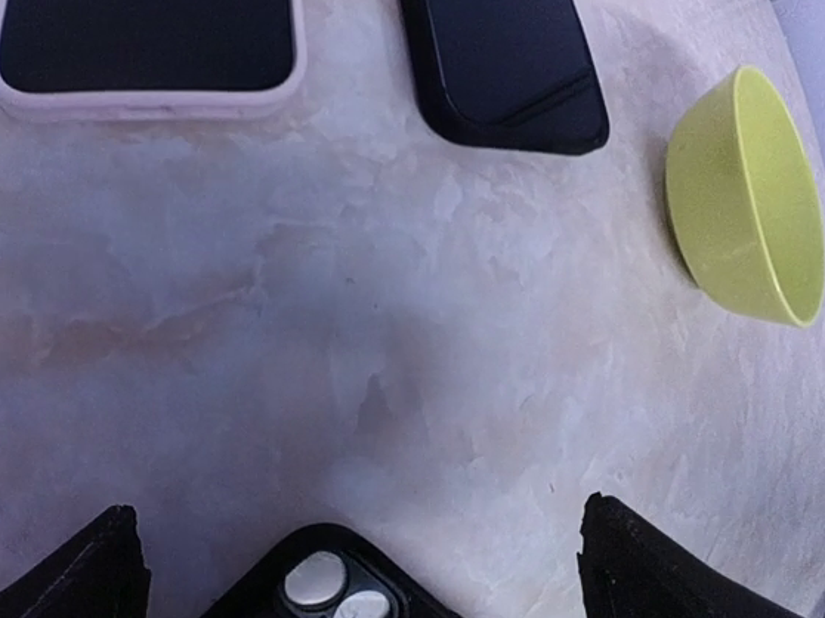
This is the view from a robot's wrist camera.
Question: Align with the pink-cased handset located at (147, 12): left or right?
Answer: Should be left.

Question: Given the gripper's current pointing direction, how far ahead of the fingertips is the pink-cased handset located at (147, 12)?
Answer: Roughly 2 inches ahead of the tips.

